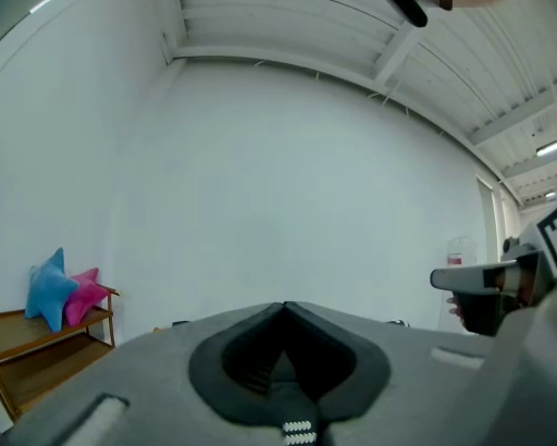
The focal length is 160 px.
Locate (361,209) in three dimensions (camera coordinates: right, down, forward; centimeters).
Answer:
(56.4, -9.4, 103.6)

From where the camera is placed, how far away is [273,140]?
1038 millimetres

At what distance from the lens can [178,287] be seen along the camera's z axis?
2.700 feet

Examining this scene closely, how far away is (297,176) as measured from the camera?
1.015m

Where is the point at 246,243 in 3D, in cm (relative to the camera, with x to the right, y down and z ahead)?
(-18.1, 11.3, 91.3)

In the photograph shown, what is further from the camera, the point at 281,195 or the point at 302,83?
the point at 302,83

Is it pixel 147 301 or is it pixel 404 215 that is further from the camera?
pixel 404 215

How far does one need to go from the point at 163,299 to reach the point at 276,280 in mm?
678

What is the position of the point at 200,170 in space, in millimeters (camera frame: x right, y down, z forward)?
(-481, -327, 943)

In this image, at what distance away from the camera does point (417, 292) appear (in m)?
0.995

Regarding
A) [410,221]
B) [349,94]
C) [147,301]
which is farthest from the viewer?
[349,94]

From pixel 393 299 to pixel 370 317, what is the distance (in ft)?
0.734

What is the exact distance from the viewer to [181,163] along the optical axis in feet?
3.060

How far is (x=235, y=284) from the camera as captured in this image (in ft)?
2.851

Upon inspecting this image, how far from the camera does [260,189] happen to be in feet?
3.187

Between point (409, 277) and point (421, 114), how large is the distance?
171.5cm

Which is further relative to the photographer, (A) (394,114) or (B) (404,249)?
(A) (394,114)

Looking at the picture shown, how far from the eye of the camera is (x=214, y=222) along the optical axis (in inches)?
35.75

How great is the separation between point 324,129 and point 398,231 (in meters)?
0.939

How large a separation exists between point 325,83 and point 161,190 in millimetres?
1615

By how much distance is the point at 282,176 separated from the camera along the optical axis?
1.002m

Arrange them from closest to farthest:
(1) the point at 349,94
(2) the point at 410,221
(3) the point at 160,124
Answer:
1. (3) the point at 160,124
2. (2) the point at 410,221
3. (1) the point at 349,94

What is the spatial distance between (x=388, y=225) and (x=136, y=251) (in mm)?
1676
